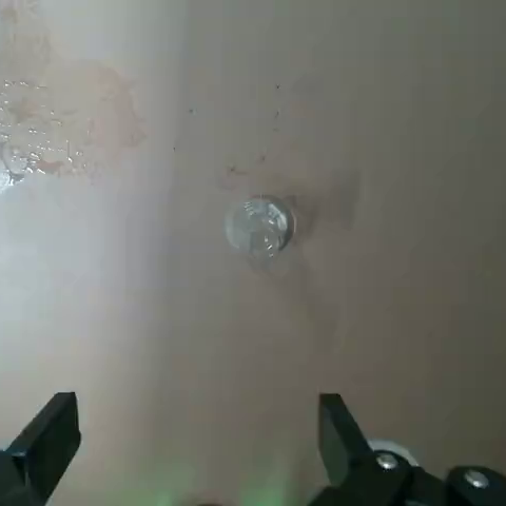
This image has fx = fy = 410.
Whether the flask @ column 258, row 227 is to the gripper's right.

yes

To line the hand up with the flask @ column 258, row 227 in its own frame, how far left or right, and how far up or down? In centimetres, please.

5.7 centimetres to the right, 4.3 centimetres up

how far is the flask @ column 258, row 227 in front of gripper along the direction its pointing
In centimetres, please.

44.0 centimetres

